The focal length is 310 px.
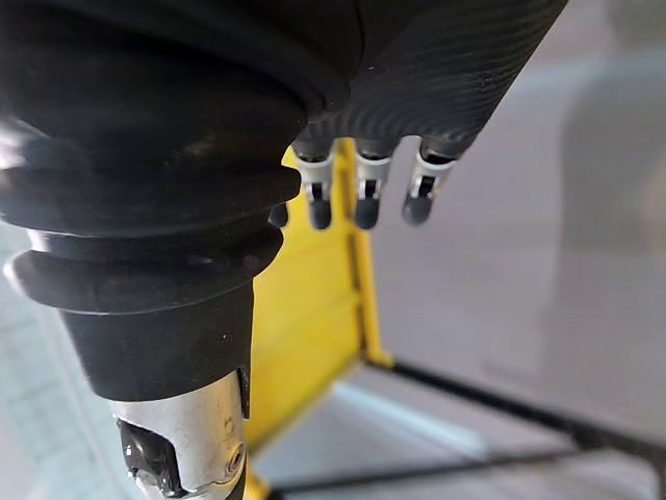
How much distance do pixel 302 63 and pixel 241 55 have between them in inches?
0.45

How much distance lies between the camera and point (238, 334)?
0.08m

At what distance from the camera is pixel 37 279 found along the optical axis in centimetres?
5.7

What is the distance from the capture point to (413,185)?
0.551ft

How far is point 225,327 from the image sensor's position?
76mm

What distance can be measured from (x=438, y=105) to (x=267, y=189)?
65 millimetres

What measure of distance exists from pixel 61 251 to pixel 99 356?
0.081 ft

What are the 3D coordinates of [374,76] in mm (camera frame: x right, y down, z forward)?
(13, -49, 83)

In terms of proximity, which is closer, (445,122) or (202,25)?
(202,25)

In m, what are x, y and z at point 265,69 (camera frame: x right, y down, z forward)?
(-0.010, -0.031, 0.051)

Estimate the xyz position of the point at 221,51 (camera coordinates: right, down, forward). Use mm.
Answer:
(-15, -31, 46)

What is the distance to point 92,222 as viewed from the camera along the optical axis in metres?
0.05

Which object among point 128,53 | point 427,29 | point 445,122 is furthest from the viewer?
point 445,122

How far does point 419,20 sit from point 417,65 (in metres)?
0.01

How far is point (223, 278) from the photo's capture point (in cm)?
6.4

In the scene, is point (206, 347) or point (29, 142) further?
point (206, 347)

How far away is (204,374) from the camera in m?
0.07

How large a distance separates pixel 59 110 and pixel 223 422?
0.253 feet

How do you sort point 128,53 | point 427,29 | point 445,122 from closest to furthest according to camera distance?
point 128,53 → point 427,29 → point 445,122

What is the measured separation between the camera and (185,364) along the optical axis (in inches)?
2.79

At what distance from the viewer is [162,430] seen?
0.07m

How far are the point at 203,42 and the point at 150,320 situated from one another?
51mm

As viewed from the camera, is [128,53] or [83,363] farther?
[83,363]
